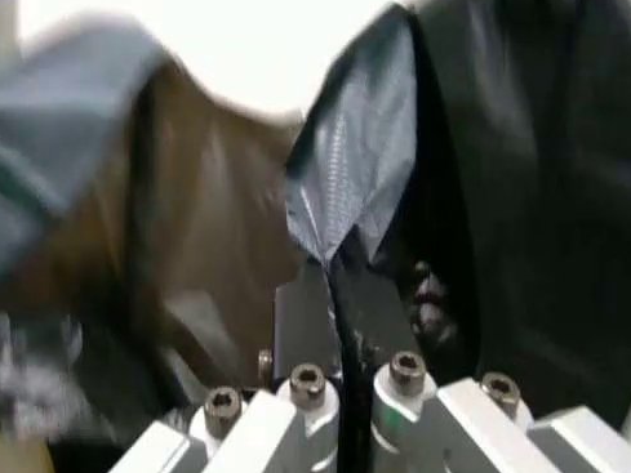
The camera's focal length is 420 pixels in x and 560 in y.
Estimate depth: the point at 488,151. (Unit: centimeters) Maybe 37.3 cm.
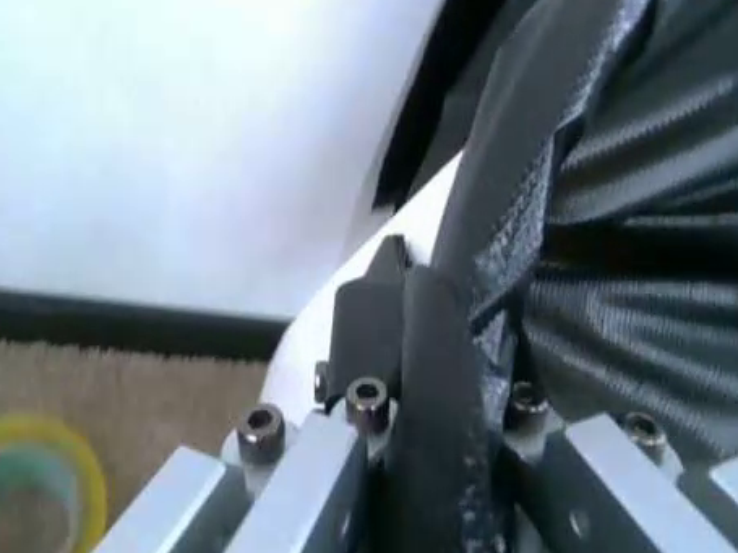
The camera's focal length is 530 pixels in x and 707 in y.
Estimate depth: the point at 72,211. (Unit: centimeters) Maybe 38.8 cm.
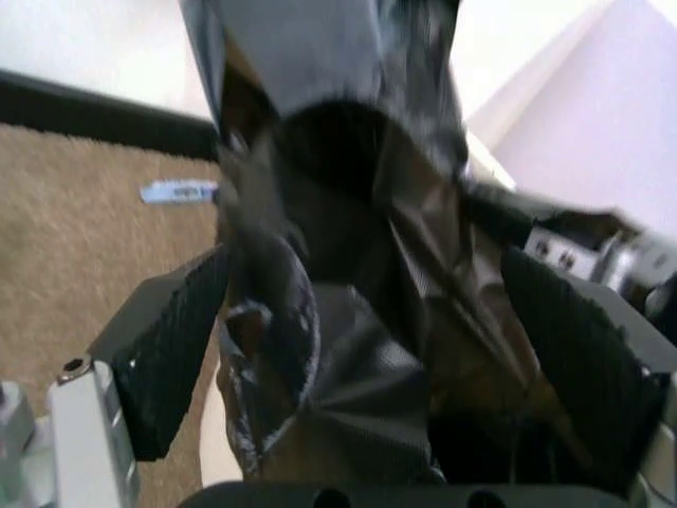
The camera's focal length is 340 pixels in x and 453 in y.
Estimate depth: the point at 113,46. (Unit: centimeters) Maybe 36.6 cm.
